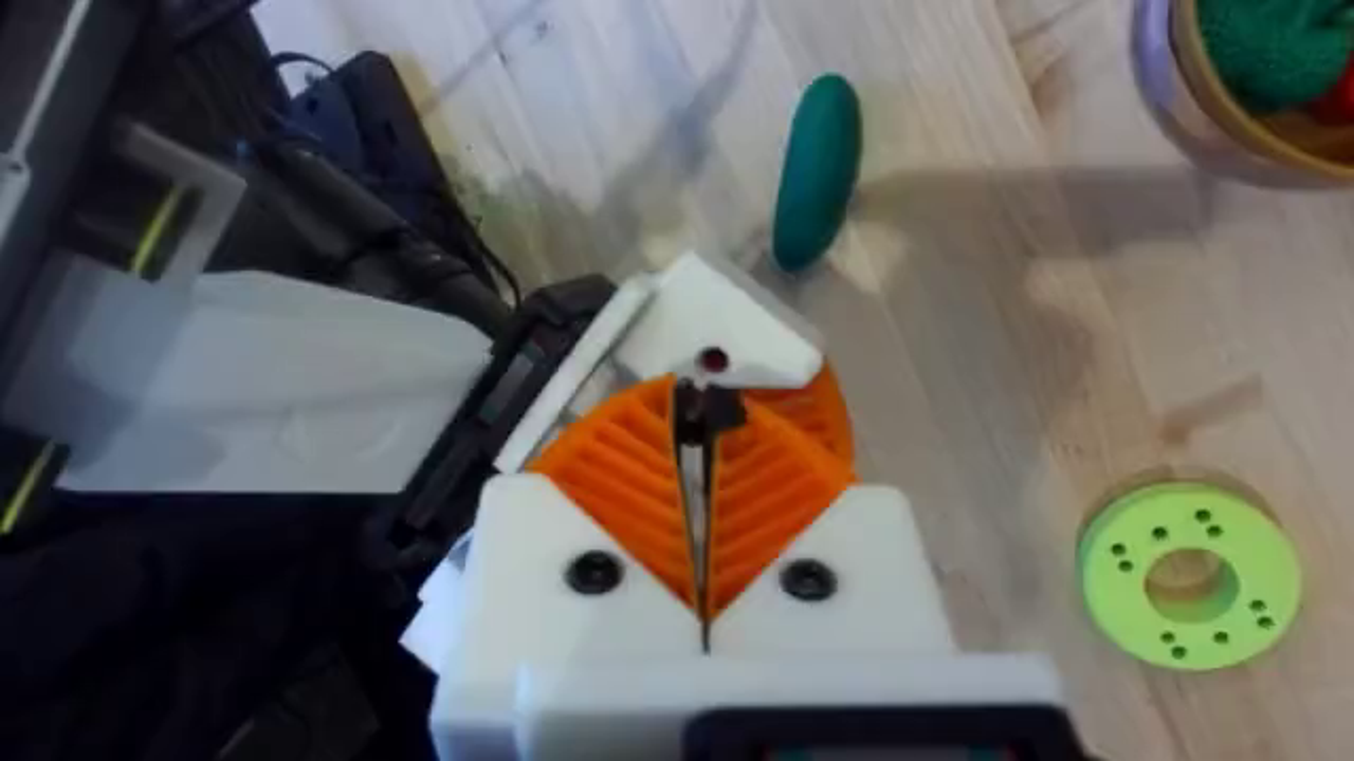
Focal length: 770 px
(1) From this photo, how wide is the teal vegetable?
Solution: 3.5 cm
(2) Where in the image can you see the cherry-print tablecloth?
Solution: not in the image
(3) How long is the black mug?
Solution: not in this picture
